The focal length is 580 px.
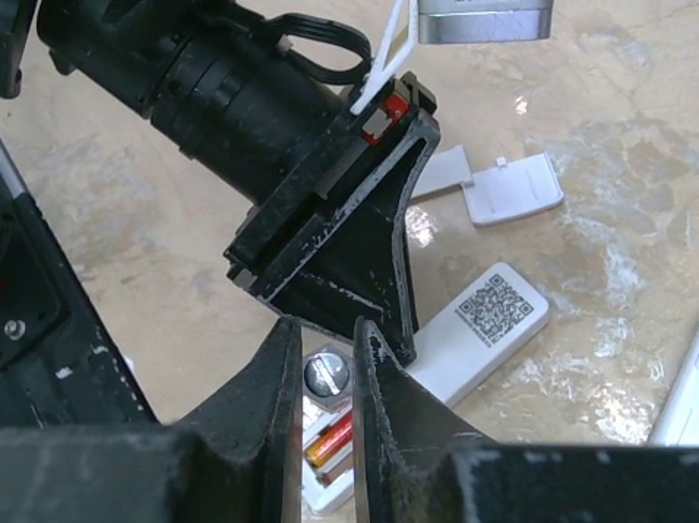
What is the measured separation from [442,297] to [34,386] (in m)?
0.27

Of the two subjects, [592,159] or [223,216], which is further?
[223,216]

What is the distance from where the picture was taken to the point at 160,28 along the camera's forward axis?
7.31 inches

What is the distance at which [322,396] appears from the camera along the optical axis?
5.04 inches

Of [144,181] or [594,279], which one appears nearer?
[594,279]

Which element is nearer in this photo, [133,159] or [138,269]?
[138,269]

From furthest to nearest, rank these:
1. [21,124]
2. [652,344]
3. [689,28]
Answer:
[21,124], [689,28], [652,344]

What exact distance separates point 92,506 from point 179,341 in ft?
1.10

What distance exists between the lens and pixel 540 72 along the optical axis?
13.38 inches

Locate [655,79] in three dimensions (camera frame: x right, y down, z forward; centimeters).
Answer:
(16.7, -9.9, 31.6)

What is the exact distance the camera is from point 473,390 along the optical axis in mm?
286

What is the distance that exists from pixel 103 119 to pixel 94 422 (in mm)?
240

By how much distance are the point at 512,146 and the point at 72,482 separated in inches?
12.79

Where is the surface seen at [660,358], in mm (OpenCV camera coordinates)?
(142, 44, 265)

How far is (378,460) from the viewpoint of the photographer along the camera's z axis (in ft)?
0.22

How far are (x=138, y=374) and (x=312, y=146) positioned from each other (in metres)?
0.22

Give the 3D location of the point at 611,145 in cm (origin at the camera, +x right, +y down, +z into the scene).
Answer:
(14.0, -6.2, 31.0)

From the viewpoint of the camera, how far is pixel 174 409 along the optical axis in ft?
1.10

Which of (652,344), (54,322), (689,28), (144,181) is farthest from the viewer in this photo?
(144,181)

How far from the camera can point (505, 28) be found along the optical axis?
0.585ft

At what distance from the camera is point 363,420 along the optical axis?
8.9 cm

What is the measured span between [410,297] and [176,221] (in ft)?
0.64

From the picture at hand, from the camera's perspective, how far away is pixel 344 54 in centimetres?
39.5
